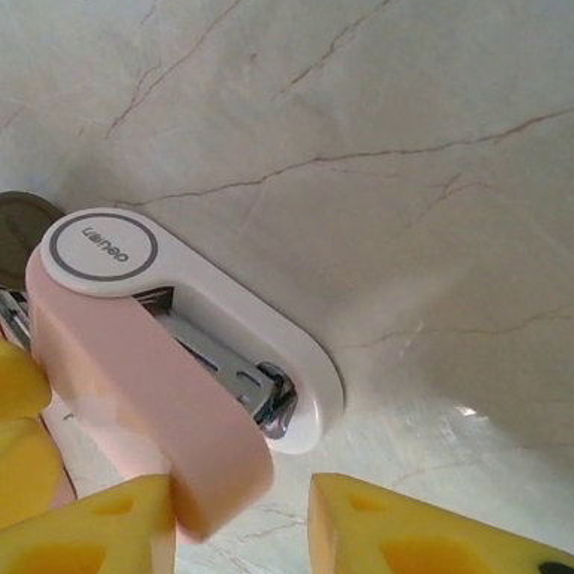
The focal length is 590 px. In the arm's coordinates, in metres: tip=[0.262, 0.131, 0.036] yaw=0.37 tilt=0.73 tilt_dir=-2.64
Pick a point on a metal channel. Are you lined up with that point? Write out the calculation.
Metal channel: at (231, 371)
Where the gripper would land if lowered straight down: (240, 504)
Offset right in the image ≈ -0.016 m
Offset up in the image ≈ 0.009 m
Image right, in the arm's axes = (cos(yaw), sin(yaw)) = (cos(0.37), sin(0.37)) = (0.932, 0.362)
Image up, in the arm's axes = (-sin(yaw), cos(yaw)) = (-0.362, 0.932)
Move = offset right × image right + offset up × image up = -0.016 × (0.932, 0.362) + 0.009 × (-0.362, 0.932) = (-0.018, 0.003) m
New position = tip + move = (0.262, 0.131) + (-0.018, 0.003) = (0.244, 0.134) m
Length of the move = √((-0.018)² + 0.003²) = 0.018 m
Lined up (within 0.02 m)? 0.018 < 0.02, so yes
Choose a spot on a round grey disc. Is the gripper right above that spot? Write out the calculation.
Round grey disc: at (8, 237)
Where the gripper would land if lowered straight down: (240, 504)
Offset right in the image ≈ -0.082 m
Offset up in the image ≈ 0.017 m
Image right, in the arm's axes = (cos(yaw), sin(yaw)) = (cos(0.37), sin(0.37)) = (0.932, 0.362)
Image up, in the arm's axes = (-sin(yaw), cos(yaw)) = (-0.362, 0.932)
Move = offset right × image right + offset up × image up = -0.082 × (0.932, 0.362) + 0.017 × (-0.362, 0.932) = (-0.083, -0.014) m
New position = tip + move = (0.262, 0.131) + (-0.083, -0.014) = (0.179, 0.117) m
Length of the move = √((-0.083)² + (-0.014)²) = 0.084 m
Lined up (within 0.02 m)? 0.084 ≥ 0.02, so no
